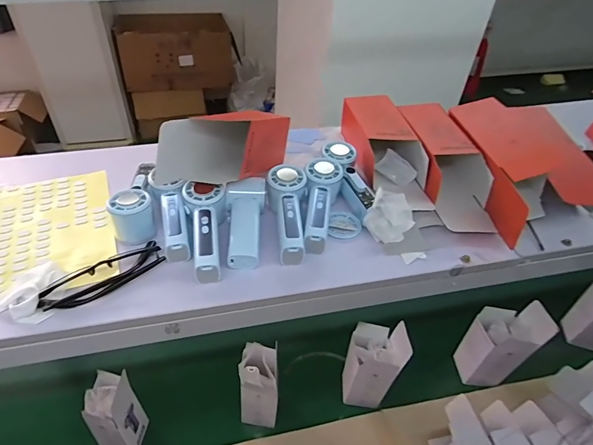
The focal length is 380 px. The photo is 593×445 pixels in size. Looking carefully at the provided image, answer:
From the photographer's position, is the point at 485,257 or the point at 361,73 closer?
the point at 485,257

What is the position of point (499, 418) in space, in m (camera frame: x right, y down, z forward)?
(0.387, 0.377, 0.766)

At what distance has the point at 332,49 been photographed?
133.7 centimetres

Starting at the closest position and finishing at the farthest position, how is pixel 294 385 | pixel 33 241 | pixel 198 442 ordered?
1. pixel 33 241
2. pixel 198 442
3. pixel 294 385

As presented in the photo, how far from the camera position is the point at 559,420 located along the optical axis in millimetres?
766

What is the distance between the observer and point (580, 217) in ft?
1.950

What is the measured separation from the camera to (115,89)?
2444 millimetres

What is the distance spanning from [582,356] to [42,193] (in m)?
1.204

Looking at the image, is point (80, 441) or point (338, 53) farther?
point (338, 53)

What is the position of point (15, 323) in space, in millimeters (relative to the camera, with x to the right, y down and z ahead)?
(-316, 114, 394)

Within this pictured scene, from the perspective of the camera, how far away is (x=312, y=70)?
5.854ft

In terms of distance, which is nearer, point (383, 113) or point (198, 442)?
point (383, 113)

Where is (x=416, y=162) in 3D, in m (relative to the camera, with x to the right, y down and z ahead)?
(0.189, -0.097, 0.624)

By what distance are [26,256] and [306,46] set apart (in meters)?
1.574

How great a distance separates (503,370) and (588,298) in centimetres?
28.8

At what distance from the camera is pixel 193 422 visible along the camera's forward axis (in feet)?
2.501

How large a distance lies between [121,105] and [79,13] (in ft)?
1.918

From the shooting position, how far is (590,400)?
72.9cm

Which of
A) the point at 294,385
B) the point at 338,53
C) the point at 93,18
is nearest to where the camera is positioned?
the point at 294,385

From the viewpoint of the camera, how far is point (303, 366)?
0.877 m

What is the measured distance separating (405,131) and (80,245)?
20.39 inches

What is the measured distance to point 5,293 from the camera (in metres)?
0.417

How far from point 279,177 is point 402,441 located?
604mm
